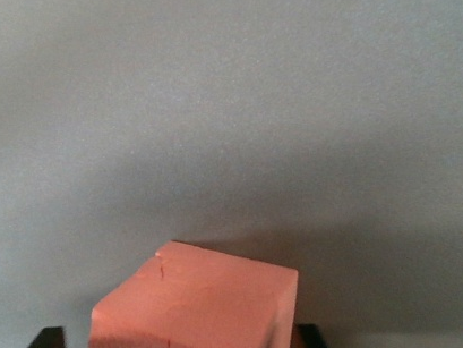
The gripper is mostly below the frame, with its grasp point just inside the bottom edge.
From the end effector fingertips to the orange block it is 0.045 m.
